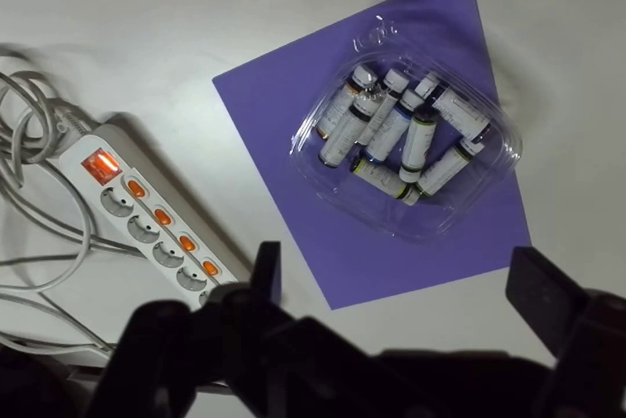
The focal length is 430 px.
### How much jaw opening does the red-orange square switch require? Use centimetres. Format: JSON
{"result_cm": 3.4}

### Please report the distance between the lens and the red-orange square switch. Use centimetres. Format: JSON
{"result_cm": 46.5}

